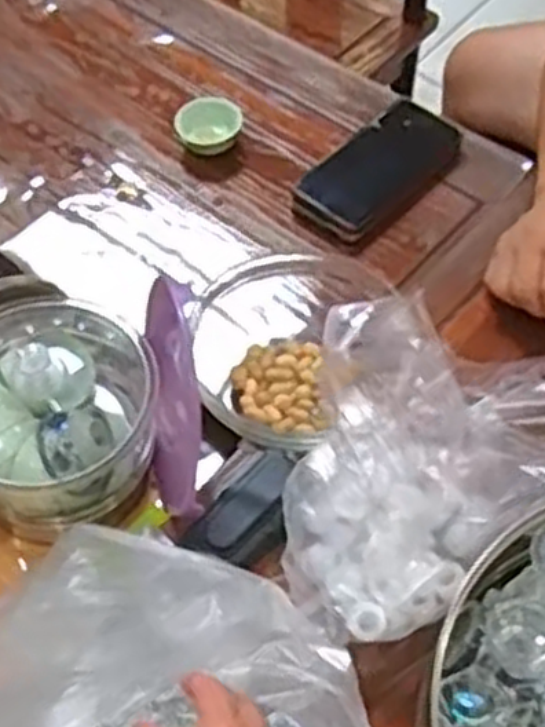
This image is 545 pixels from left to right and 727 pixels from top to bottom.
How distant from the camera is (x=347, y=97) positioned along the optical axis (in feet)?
3.228

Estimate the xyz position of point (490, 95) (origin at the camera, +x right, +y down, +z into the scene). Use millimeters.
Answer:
(277, -341, 1345)

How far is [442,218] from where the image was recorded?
2.969ft

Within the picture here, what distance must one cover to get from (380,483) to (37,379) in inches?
9.77

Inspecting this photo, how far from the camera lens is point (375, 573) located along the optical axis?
26.63 inches

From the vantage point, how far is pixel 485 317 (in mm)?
847

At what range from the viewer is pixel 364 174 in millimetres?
913

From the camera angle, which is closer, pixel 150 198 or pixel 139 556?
pixel 139 556

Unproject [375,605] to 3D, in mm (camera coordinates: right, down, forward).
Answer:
(66, 158, 666)

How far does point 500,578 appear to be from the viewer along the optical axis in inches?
26.72

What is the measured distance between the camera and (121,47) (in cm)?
104.3

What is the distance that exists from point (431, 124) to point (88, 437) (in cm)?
44.8

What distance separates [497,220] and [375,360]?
275 mm

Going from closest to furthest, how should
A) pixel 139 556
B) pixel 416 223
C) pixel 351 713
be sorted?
pixel 351 713, pixel 139 556, pixel 416 223

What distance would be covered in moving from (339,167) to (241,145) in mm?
98

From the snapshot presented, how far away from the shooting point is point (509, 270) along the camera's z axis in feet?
2.682

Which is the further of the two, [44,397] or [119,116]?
[119,116]

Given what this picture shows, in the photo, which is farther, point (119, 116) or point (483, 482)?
point (119, 116)

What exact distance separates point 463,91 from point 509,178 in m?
0.465

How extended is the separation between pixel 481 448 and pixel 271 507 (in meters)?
0.149

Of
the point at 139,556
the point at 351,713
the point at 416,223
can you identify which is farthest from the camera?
the point at 416,223

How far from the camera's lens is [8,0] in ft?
3.585

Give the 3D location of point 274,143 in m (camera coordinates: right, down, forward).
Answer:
(0.001, -0.200, 0.947)
